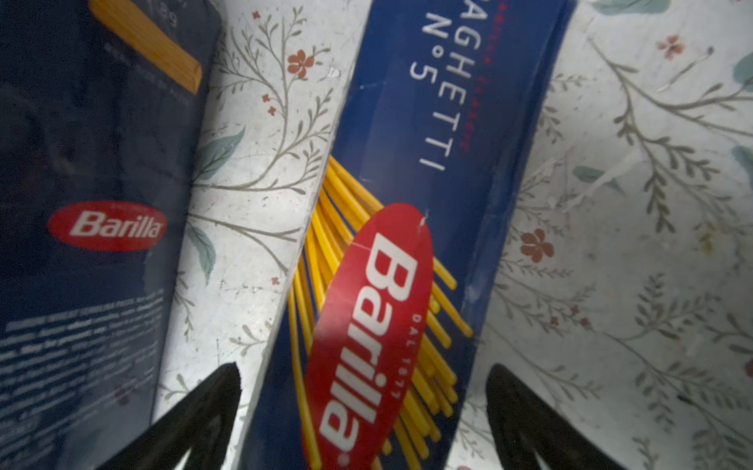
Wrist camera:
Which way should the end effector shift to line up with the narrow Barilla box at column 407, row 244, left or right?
right
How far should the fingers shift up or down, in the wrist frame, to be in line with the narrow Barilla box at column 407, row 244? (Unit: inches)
1.9 in up
